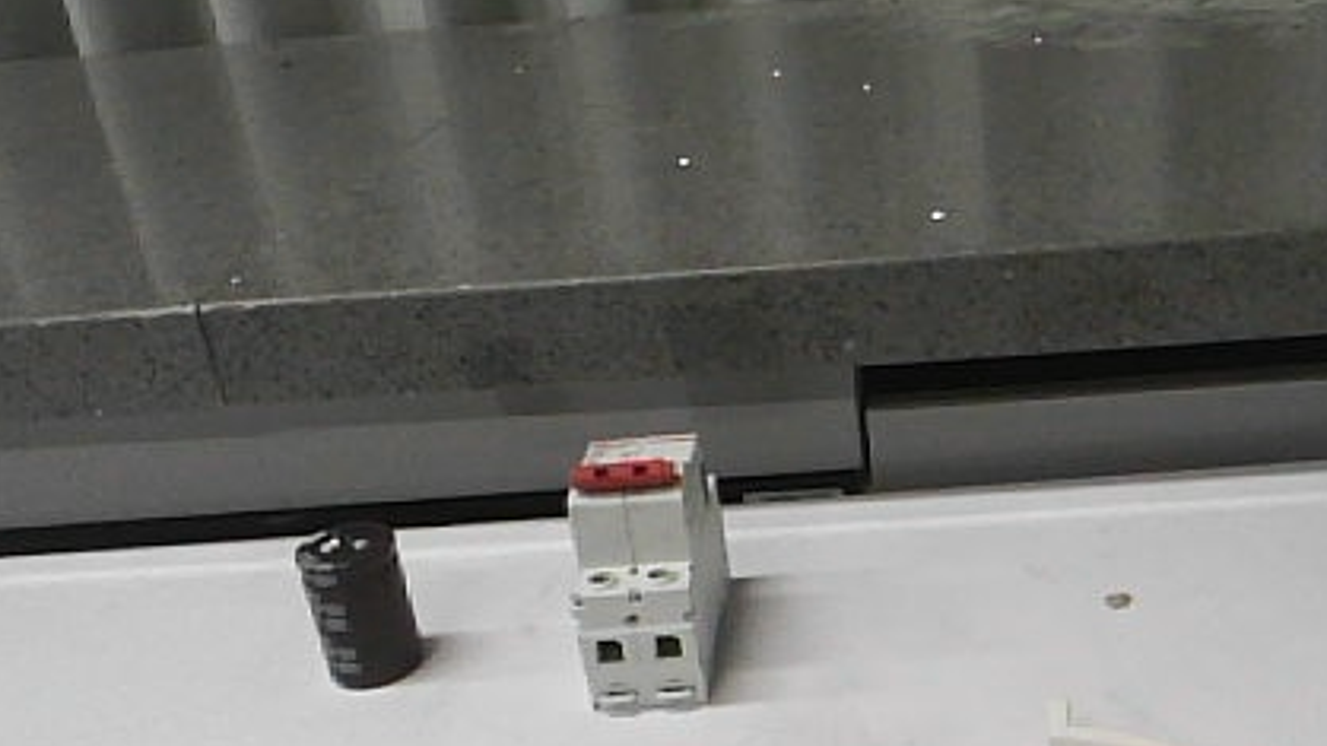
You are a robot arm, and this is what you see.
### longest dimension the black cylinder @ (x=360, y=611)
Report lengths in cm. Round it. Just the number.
5

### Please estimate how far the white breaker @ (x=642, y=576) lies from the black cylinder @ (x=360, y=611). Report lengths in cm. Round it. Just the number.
10

